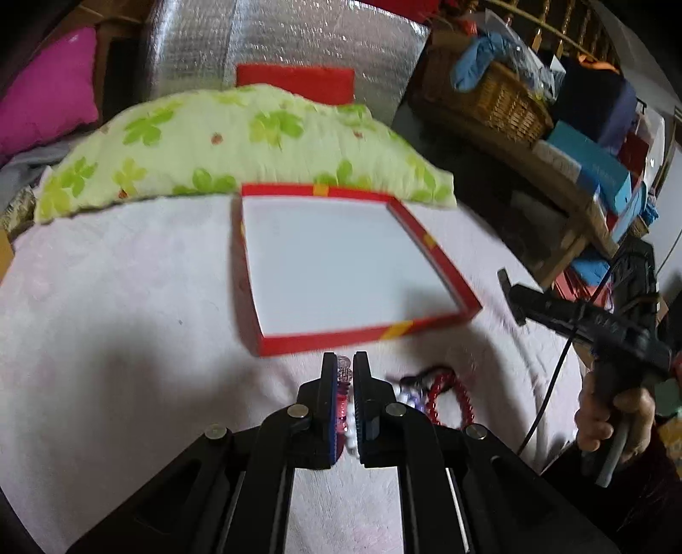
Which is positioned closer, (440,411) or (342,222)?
(440,411)

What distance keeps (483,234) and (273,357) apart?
57.6 centimetres

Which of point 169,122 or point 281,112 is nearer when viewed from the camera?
point 169,122

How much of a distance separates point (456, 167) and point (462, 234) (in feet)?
2.389

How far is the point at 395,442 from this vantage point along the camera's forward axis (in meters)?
0.067

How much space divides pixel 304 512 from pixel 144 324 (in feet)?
0.682

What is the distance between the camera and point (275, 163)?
1.210ft

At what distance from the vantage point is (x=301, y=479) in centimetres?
15.2

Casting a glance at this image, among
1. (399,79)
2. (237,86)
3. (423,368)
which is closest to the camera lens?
(423,368)

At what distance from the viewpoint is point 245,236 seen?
0.982 ft

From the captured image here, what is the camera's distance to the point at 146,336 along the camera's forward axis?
7.28 inches

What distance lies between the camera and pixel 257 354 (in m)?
0.212

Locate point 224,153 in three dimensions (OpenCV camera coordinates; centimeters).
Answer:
(-17.6, -21.0, 32.7)

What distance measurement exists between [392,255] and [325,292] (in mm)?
131

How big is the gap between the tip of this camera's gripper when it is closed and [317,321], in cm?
11.7

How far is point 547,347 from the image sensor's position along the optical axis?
342mm

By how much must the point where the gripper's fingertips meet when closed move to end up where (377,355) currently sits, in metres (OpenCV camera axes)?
(0.035, 0.025, 0.111)

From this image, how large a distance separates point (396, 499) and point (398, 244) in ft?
1.073

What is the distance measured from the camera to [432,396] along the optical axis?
8.38 inches

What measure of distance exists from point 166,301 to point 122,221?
18.5 cm

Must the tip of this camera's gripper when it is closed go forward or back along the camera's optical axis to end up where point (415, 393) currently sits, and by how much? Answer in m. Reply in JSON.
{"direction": "forward", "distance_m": 0.081}

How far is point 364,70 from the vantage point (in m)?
0.698

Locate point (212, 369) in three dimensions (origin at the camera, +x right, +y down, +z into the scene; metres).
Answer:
(-0.105, 0.063, 0.189)

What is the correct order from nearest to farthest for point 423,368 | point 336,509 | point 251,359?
point 336,509 → point 251,359 → point 423,368

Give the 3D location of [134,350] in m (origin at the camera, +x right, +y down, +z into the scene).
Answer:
(-0.179, 0.050, 0.172)

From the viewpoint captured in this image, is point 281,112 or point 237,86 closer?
point 281,112

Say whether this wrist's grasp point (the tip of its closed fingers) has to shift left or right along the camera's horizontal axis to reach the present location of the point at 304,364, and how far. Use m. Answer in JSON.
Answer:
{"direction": "left", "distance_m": 0.031}
